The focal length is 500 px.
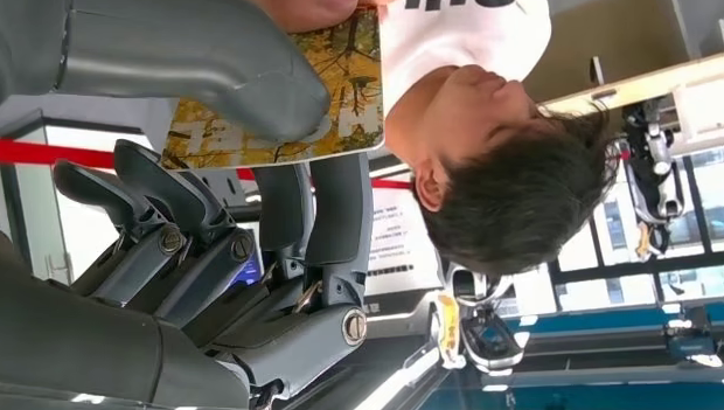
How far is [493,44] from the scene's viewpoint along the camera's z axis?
75.3 centimetres

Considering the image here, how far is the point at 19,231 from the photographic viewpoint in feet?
10.567

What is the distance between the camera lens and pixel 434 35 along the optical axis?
71.1 cm

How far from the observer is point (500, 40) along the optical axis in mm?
755

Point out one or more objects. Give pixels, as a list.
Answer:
- card (357, 95)
